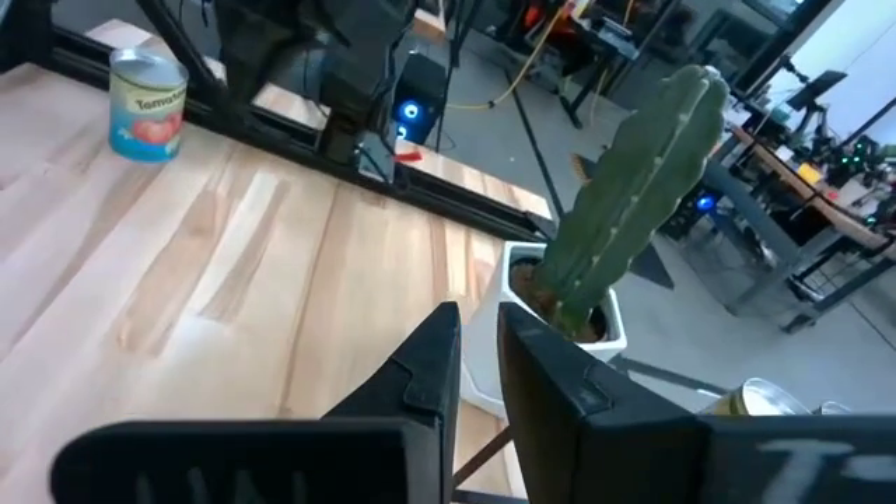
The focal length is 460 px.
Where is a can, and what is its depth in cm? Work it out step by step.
Location: (147, 77)
Edge pixels: (146, 161), (148, 52)
Span in pixels = sqrt((148 - 146)^2 + (161 - 52)^2) = 109 px
True span ≈ 11.3 cm
Depth = focal length * true span / span in pixels = 460 * 11.3 / 109 = 47.7 cm
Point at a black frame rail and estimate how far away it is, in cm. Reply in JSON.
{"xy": [38, 42], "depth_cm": 51.4}
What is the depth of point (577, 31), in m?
4.692
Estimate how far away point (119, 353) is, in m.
0.343
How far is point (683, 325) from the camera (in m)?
2.755
